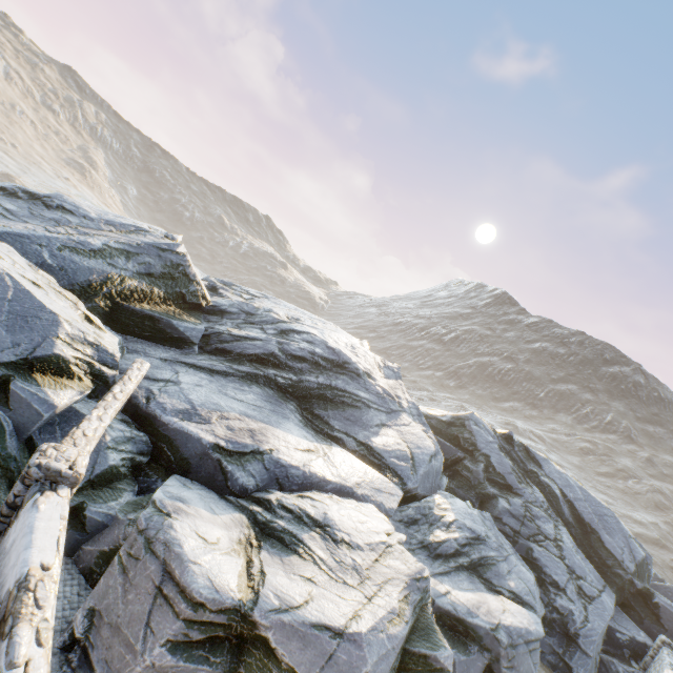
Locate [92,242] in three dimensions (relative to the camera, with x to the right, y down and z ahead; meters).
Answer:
(-8.54, -3.29, 11.76)

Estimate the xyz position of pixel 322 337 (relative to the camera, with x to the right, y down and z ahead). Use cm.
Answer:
(-79, 3, 1869)

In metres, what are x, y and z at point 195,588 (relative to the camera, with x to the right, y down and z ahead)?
(-2.38, 4.24, 5.67)

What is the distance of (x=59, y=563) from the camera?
418 centimetres

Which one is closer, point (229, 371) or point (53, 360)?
point (53, 360)

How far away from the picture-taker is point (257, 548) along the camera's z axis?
24.6 ft

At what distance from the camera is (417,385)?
248 ft

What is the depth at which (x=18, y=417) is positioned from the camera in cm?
682

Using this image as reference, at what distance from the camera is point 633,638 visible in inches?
627

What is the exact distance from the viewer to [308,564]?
23.7 feet

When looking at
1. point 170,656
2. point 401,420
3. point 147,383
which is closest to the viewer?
point 170,656

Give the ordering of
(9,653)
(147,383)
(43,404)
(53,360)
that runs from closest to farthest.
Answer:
1. (9,653)
2. (43,404)
3. (53,360)
4. (147,383)

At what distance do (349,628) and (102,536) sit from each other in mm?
5510

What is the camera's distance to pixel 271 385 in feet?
47.4

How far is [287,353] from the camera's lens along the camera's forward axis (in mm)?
15625

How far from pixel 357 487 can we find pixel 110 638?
7.07 meters

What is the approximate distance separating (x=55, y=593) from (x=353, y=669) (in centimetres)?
465

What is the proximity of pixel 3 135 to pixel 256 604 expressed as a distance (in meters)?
116

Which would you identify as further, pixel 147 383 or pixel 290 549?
pixel 147 383

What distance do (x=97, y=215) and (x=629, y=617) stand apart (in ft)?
105

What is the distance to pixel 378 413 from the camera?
1659 centimetres

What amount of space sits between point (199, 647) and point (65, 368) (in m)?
6.48

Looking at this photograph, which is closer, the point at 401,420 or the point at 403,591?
the point at 403,591
